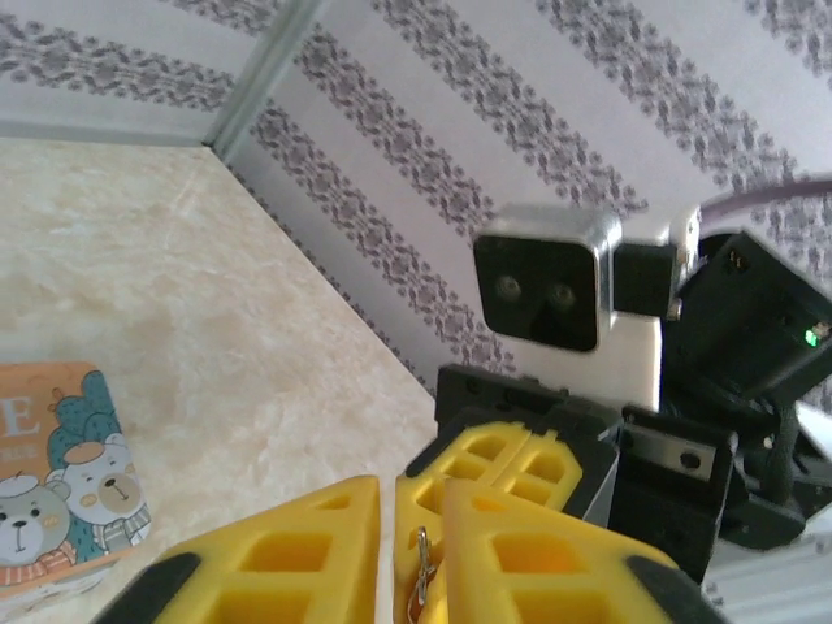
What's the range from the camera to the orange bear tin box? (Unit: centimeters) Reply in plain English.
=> 27.9 cm from the camera.
